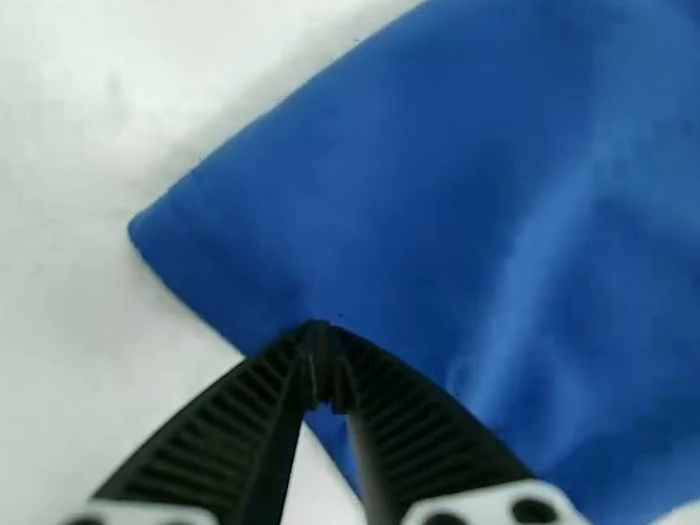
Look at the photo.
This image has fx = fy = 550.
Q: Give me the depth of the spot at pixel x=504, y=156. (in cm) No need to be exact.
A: 13 centimeters
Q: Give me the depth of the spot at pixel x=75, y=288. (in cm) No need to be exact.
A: 15 centimeters
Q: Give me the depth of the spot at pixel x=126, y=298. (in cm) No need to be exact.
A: 15 centimeters
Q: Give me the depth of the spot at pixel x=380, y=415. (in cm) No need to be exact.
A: 10 centimeters
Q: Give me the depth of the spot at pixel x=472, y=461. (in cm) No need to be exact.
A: 9 centimeters
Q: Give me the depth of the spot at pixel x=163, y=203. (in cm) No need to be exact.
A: 14 centimeters
